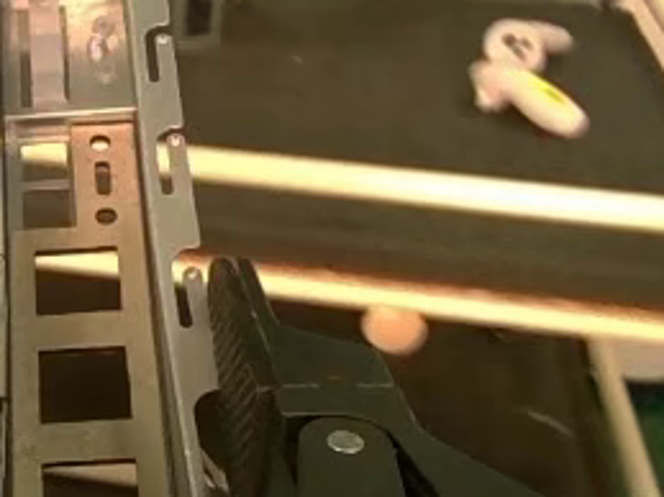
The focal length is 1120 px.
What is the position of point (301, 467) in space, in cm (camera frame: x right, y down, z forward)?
(-0.3, 2.3, 11.7)

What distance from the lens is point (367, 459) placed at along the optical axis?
0.120 meters

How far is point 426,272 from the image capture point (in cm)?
105.0

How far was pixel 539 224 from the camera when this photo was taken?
105.9cm

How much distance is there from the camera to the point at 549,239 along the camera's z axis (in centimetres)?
106.4

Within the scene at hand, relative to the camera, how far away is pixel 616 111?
1298 millimetres

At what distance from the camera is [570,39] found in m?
1.447

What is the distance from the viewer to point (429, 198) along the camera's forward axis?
3.381 feet

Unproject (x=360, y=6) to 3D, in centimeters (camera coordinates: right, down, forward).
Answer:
(2.5, -29.3, 141.9)

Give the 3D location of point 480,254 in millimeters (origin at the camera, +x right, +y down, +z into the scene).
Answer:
(123, 7, 1054)

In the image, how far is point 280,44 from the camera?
4.198ft

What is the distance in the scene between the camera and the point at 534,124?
1.238 meters
